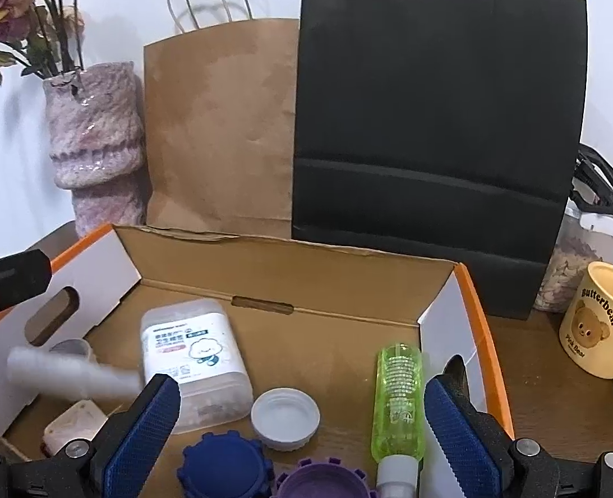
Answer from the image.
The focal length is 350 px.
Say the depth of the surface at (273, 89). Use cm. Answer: 31.3 cm.
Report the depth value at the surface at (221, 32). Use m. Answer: 0.300 m.
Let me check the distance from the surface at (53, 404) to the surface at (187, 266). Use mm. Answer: 174 mm.
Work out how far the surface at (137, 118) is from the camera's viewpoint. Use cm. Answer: 37.7 cm.
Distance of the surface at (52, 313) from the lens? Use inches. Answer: 8.6 in.
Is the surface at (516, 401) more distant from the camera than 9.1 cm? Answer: Yes.
